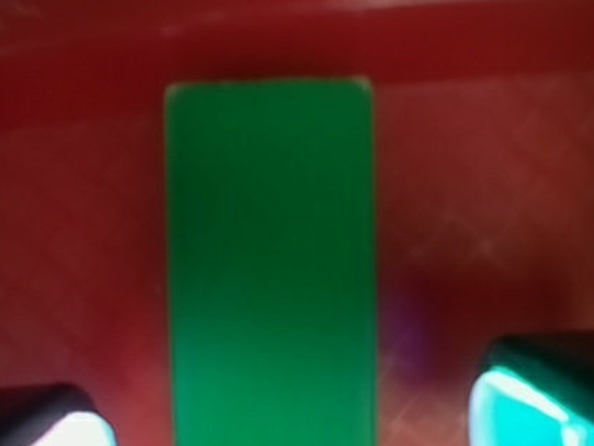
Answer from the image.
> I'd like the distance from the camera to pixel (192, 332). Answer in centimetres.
6.9 cm.
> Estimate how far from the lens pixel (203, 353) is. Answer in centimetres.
6.9 cm.
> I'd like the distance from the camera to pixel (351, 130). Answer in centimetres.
7.0 cm.
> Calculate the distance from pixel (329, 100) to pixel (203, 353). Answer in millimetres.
42 mm.
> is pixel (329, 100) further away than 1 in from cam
Yes.
